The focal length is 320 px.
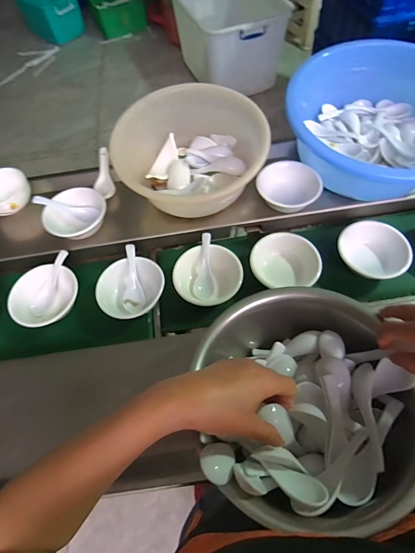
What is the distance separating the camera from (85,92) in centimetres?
238.9

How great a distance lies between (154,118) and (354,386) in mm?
560

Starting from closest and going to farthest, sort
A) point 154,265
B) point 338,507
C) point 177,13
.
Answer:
point 338,507
point 154,265
point 177,13

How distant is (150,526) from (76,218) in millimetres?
1110

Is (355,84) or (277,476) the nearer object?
(277,476)

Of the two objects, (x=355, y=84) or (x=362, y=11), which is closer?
(x=355, y=84)

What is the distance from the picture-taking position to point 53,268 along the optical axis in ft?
1.860

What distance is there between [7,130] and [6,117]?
0.351 ft

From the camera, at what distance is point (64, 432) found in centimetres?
43.3

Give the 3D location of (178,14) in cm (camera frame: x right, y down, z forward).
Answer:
(-19.5, -176.2, 216.0)

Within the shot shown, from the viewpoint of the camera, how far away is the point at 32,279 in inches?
21.95

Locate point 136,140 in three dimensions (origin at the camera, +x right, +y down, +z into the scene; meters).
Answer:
(-0.135, -0.257, 0.608)

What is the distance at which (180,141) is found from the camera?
65.8cm

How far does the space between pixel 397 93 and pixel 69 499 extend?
2.768ft

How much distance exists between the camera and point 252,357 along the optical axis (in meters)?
0.443

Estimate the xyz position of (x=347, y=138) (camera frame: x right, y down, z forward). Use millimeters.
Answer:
(274, -270, 627)

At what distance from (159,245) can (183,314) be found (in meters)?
0.152

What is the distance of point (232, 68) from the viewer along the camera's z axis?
6.426 ft

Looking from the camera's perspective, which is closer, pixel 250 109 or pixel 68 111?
pixel 250 109

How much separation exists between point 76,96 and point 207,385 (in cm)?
268.6

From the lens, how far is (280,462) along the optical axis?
1.093 ft

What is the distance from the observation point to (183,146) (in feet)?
2.173

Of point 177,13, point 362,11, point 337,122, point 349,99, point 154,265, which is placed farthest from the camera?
point 177,13
